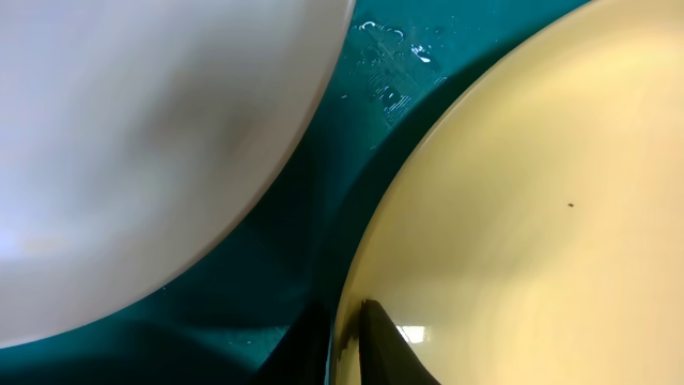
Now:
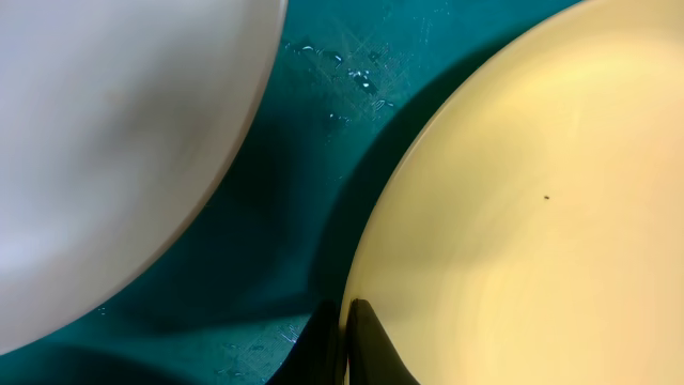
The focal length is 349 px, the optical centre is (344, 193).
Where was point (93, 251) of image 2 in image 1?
[158, 231]
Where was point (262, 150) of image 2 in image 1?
[321, 130]
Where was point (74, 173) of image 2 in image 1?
[140, 153]
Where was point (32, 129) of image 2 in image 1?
[103, 110]
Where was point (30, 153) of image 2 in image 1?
[101, 133]
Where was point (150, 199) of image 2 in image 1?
[212, 179]
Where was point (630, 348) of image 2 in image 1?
out of view
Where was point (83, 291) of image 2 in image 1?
[150, 269]
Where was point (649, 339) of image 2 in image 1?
out of view
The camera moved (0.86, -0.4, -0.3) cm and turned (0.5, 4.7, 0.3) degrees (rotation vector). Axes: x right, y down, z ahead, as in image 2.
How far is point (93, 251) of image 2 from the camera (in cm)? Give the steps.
Match in image 1: (158, 231)
Lens distortion: small
Corrected for the turn = (158, 231) rotated by (-0.5, -4.7, -0.3) degrees = (119, 237)
Parallax in x = 119 - 93 = 26 px
Pixels from centre = 119 - 344 = -225 px
Depth = (focal length * move right - pixels from centre * move ahead) / parallax = (349 * 0.86 - (-225) * (-0.3)) / 26 = (300.14 - 67.5) / 26 = 232.64 / 26 = 8.9 cm
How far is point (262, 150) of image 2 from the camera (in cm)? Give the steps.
Match in image 1: (321, 130)
Lens distortion: small
Corrected for the turn = (321, 130) rotated by (-0.5, -4.7, -0.3) degrees = (292, 133)
Parallax in x = 292 - 262 = 30 px
Pixels from centre = 292 - 344 = -52 px
Depth = (focal length * move right - pixels from centre * move ahead) / parallax = (349 * 0.86 - (-52) * (-0.3)) / 30 = (300.14 - 15.6) / 30 = 284.54 / 30 = 9.5 cm
